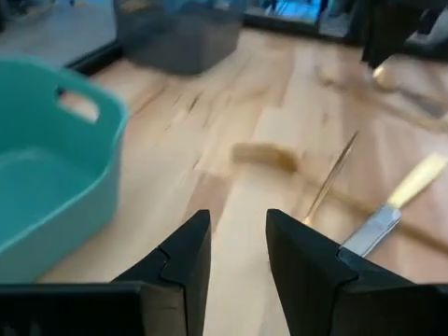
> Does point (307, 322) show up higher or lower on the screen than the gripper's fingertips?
Lower.
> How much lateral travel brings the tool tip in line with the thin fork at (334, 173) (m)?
Right: 0.102 meters.
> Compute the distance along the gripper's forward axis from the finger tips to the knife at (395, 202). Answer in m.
Approx. 0.117 meters.
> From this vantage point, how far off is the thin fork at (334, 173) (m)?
Approx. 0.276 meters.
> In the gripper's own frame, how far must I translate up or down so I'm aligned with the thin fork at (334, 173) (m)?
Down: 0.041 meters.
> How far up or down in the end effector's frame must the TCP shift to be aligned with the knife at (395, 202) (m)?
Down: 0.048 meters.
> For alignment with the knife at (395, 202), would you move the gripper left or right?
Right.
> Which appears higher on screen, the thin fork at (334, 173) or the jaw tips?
The thin fork at (334, 173).
